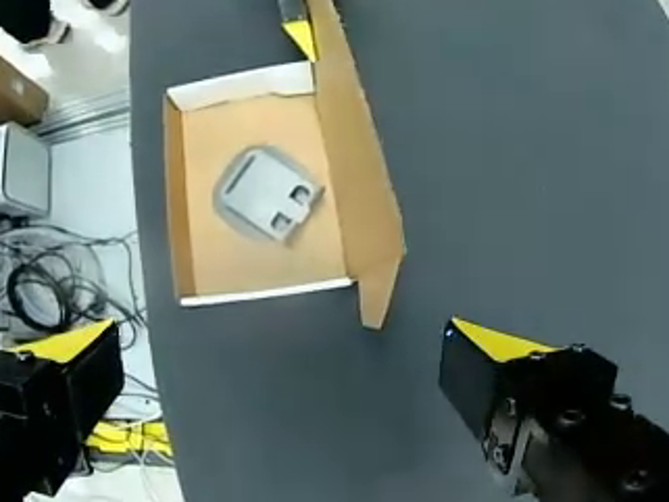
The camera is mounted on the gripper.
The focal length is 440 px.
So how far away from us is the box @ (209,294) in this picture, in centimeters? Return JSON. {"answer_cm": 38.6}
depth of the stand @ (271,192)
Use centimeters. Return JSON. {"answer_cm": 37.9}
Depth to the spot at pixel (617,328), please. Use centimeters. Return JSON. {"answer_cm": 37.3}
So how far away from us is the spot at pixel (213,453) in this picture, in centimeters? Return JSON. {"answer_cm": 36.8}
